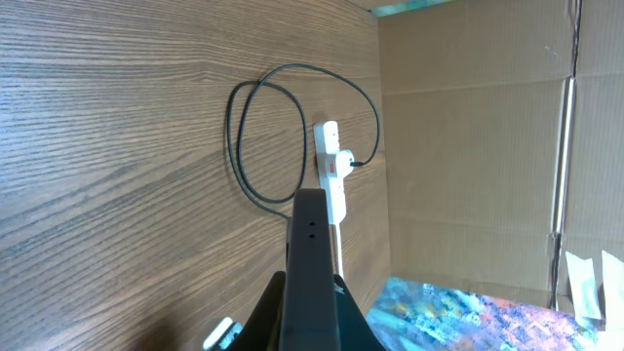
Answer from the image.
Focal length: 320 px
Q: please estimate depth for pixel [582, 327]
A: 31.6 inches
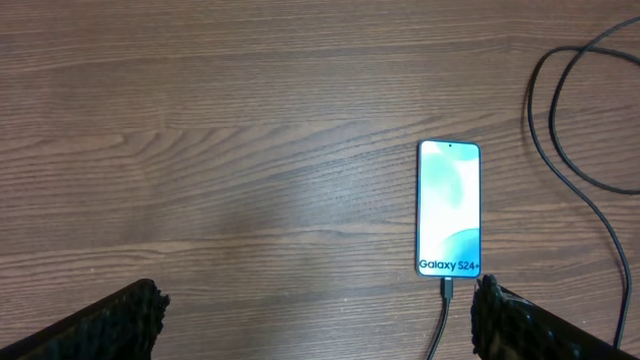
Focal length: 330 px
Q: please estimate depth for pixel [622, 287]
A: 15.6 inches
